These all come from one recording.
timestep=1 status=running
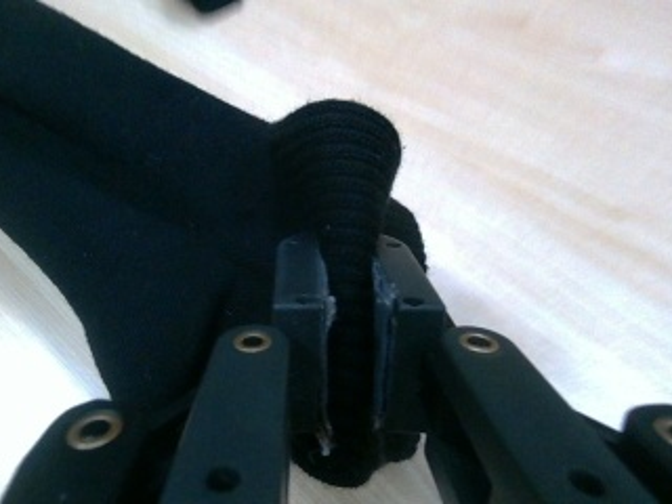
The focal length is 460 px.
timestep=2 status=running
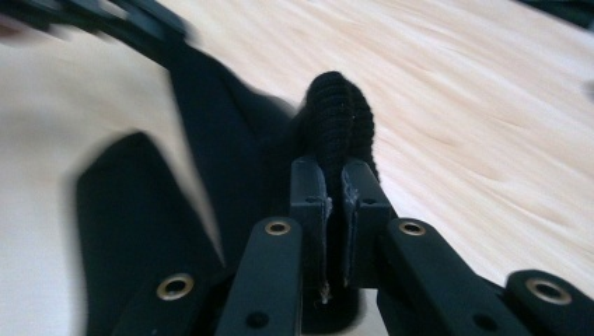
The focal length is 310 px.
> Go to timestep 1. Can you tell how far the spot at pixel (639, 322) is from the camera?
18.2 centimetres from the camera.
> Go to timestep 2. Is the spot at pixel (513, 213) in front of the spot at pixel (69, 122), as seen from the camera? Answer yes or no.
yes
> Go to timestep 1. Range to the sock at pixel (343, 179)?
Maybe 9.8 centimetres.
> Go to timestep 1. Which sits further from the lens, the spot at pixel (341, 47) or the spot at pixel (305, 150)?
The spot at pixel (341, 47).
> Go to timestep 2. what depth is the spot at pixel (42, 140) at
26.4 centimetres or so.
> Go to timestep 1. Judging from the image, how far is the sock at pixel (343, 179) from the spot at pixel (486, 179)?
Around 13.5 centimetres, point to point.
